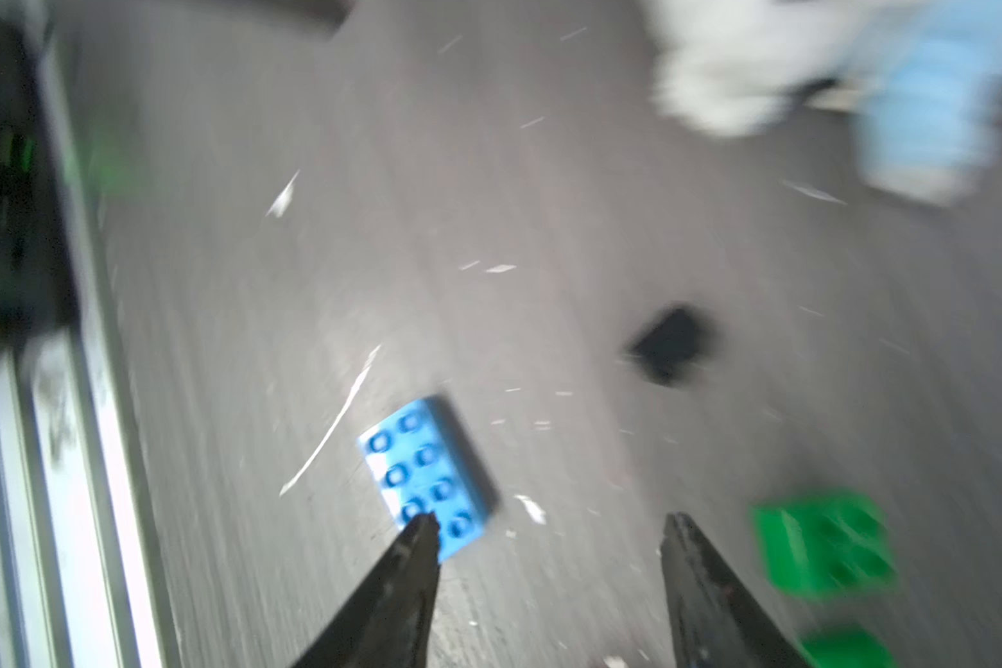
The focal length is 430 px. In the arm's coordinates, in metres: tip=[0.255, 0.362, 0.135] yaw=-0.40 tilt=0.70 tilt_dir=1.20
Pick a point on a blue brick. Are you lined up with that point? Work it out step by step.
Blue brick: at (407, 448)
Going straight down, the gripper lands at: (568, 458)
Error right in the picture: about -0.074 m
Error up in the picture: about 0.006 m
Picture right, in the arm's axes = (cos(yaw), sin(yaw)) = (cos(-0.40), sin(-0.40)) = (0.921, -0.389)
Picture up, in the arm's axes = (-sin(yaw), cos(yaw)) = (0.389, 0.921)
Move = error right * picture right + error up * picture up = -0.074 * (0.921, -0.389) + 0.006 * (0.389, 0.921) = (-0.066, 0.034) m
Target = tip + move = (0.255, 0.362) + (-0.066, 0.034) = (0.189, 0.396) m
Length of the move = sqrt((-0.066)^2 + 0.034^2) = 0.074 m
Lined up (within 0.02 m)? 0.074 >= 0.02, so no
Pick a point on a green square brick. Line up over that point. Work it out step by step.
Green square brick: at (822, 534)
Going straight down, the gripper lands at: (568, 458)
Error right in the picture: about 0.110 m
Error up in the picture: about -0.025 m
Picture right, in the arm's axes = (cos(yaw), sin(yaw)) = (cos(-0.40), sin(-0.40)) = (0.921, -0.389)
Picture up, in the arm's axes = (-sin(yaw), cos(yaw)) = (0.389, 0.921)
Move = error right * picture right + error up * picture up = 0.110 * (0.921, -0.389) + (-0.025) * (0.389, 0.921) = (0.092, -0.066) m
Target = tip + move = (0.255, 0.362) + (0.092, -0.066) = (0.347, 0.296) m
Length of the move = sqrt(0.092^2 + (-0.066)^2) = 0.113 m
Lined up before moving (within 0.02 m)? 0.113 >= 0.02, so no
